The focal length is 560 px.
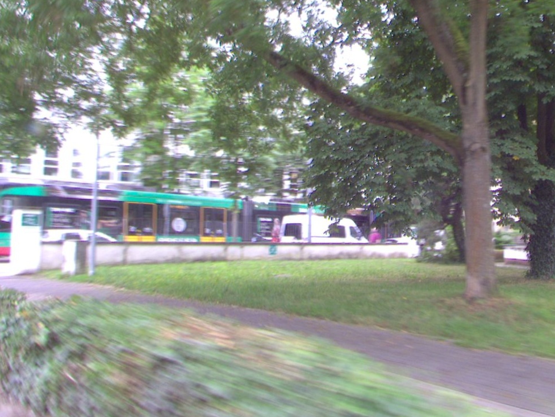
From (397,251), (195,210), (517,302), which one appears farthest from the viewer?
(195,210)

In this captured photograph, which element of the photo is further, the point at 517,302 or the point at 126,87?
the point at 126,87

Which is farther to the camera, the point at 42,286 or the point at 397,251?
the point at 397,251

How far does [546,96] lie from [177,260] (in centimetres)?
1327

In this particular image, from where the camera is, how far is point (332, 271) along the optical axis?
18061 mm

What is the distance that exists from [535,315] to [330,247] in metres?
17.7

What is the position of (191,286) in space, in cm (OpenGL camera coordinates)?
(-171, -155, -1205)

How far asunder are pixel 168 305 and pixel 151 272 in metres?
6.46

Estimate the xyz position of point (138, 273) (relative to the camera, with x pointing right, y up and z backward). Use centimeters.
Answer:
(-339, -159, -1492)

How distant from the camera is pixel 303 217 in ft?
95.7

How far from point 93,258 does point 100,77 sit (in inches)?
183

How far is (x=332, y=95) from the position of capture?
9729mm

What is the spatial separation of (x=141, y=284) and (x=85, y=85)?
4.26 meters

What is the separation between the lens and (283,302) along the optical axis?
31.0 ft

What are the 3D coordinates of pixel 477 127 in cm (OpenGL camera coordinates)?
(316, 123, -846)

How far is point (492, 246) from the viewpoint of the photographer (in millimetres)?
8399

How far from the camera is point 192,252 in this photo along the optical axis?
20942 millimetres

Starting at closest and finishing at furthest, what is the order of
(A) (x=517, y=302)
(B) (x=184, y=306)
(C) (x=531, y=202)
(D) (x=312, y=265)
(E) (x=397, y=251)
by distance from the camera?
(A) (x=517, y=302)
(B) (x=184, y=306)
(C) (x=531, y=202)
(D) (x=312, y=265)
(E) (x=397, y=251)

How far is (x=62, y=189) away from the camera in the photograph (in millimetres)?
26892

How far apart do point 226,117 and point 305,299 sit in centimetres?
534

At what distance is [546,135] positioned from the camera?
14962 mm

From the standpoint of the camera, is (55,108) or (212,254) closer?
(55,108)

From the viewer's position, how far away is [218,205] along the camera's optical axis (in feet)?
105
